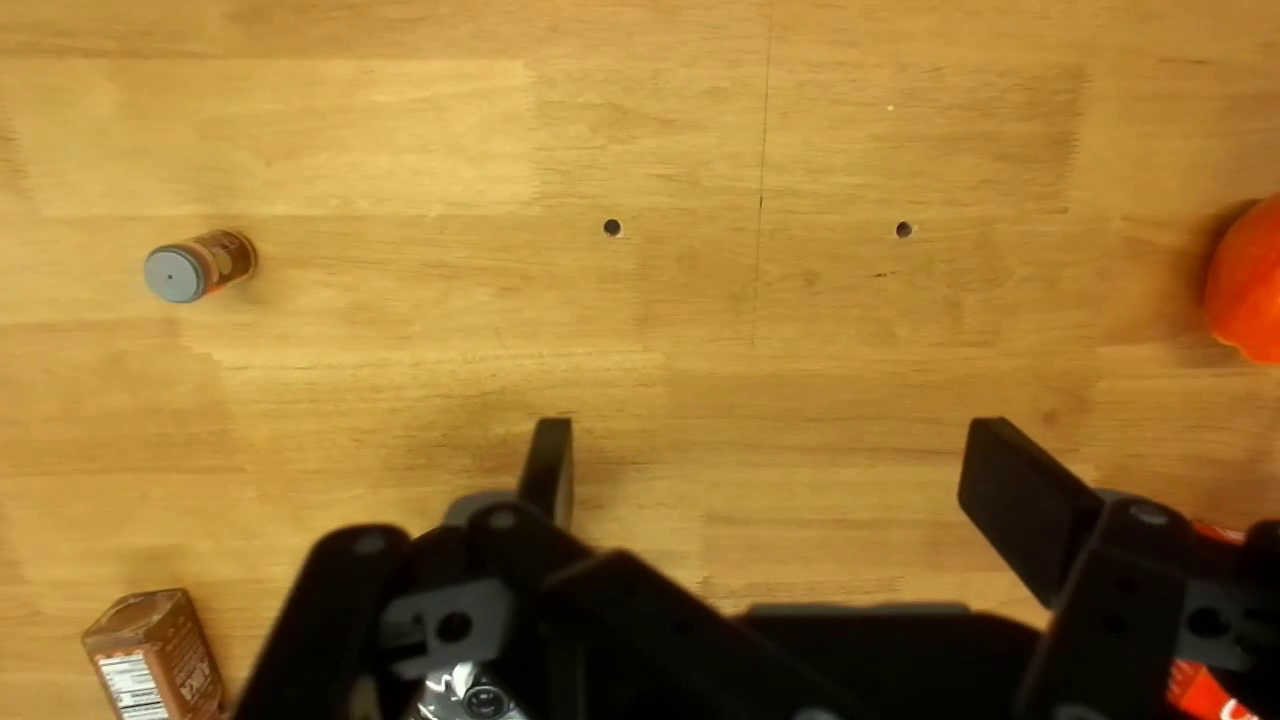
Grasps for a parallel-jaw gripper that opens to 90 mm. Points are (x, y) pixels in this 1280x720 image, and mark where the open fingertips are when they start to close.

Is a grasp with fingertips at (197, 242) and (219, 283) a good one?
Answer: No

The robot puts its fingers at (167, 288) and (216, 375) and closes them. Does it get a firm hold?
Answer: No

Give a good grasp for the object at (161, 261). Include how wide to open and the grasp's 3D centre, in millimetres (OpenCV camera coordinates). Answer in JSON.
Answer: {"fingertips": [[182, 216], [232, 308]], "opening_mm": 50, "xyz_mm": [-221, -51, 373]}

